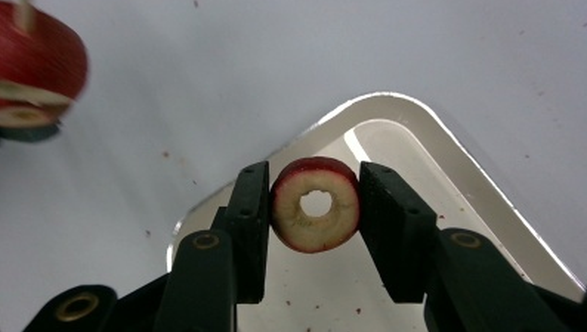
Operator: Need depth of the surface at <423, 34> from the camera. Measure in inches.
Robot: 6.9 inches
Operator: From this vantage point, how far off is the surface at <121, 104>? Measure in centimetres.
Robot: 20.0 centimetres
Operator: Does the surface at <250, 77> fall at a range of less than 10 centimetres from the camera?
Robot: no
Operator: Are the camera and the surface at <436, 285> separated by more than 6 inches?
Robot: no
